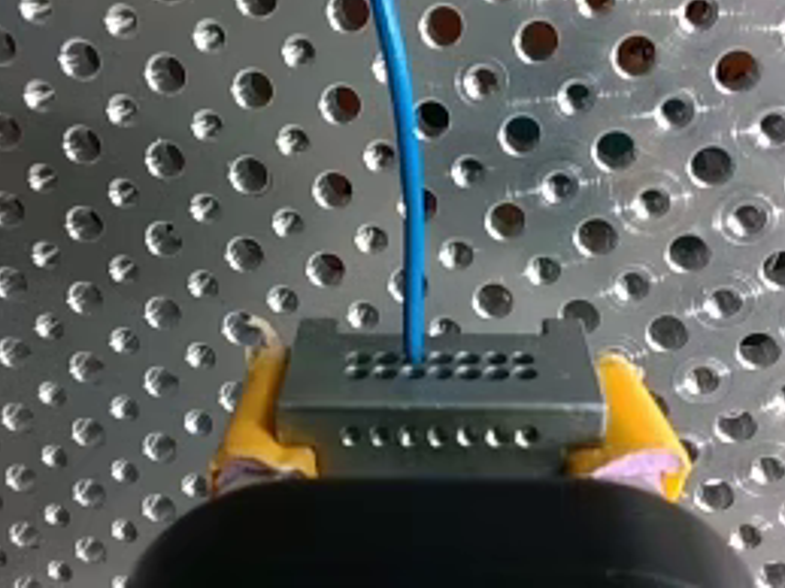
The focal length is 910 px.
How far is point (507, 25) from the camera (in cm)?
18.8
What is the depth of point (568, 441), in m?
0.114
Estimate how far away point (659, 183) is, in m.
0.195
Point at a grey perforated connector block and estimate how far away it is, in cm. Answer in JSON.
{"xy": [480, 413], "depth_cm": 11.2}
